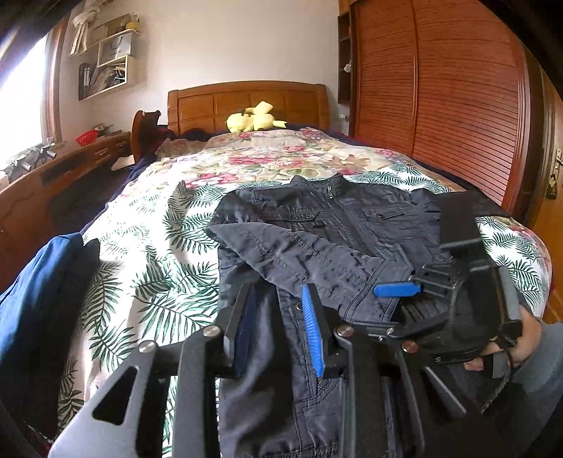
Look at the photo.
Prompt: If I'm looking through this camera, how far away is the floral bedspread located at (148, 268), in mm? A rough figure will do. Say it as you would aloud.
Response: two hundred ninety-four millimetres

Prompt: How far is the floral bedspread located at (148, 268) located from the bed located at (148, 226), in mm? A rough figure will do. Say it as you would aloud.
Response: two hundred four millimetres

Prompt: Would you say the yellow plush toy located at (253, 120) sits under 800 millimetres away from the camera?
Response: nope

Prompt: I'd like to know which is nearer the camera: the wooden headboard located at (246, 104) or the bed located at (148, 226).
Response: the bed

